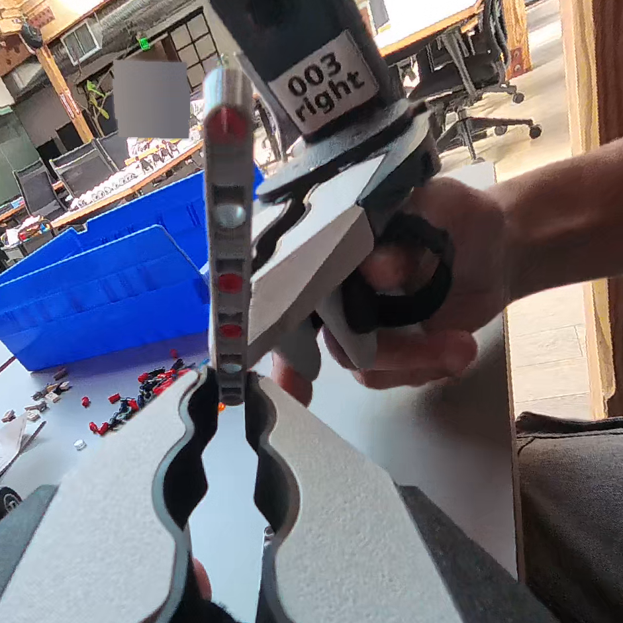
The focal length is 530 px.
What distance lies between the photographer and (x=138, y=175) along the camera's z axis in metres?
3.635

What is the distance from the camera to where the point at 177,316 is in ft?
1.608

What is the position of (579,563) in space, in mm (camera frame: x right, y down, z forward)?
(178, 171, 355)

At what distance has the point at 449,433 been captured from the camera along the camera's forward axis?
25.5 cm

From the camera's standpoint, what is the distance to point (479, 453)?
0.236 metres

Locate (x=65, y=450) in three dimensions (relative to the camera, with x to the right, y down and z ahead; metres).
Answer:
(-0.188, 0.106, 0.374)

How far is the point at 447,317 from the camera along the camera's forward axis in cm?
27.3

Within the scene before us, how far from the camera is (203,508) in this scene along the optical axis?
26.0 centimetres

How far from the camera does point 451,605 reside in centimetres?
7.0

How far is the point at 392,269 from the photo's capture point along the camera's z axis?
0.209 m

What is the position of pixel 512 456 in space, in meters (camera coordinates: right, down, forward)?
(0.083, 0.063, 0.229)

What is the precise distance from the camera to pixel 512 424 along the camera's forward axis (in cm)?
24.9
